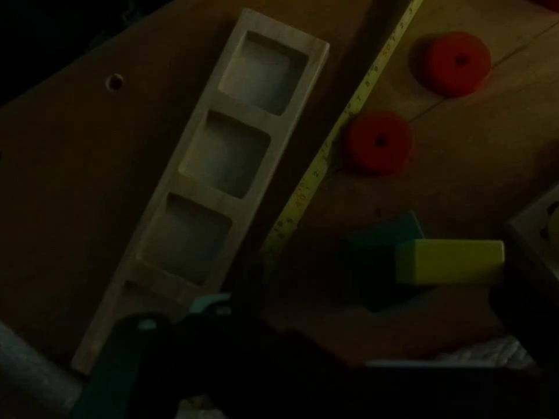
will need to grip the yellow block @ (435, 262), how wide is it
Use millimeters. 16 millimeters
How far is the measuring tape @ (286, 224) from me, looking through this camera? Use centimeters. 23.6 centimeters
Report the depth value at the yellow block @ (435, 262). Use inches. 6.1 inches
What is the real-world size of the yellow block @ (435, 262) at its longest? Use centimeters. 3.8 centimeters
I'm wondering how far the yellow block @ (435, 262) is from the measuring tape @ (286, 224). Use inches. 3.9 inches
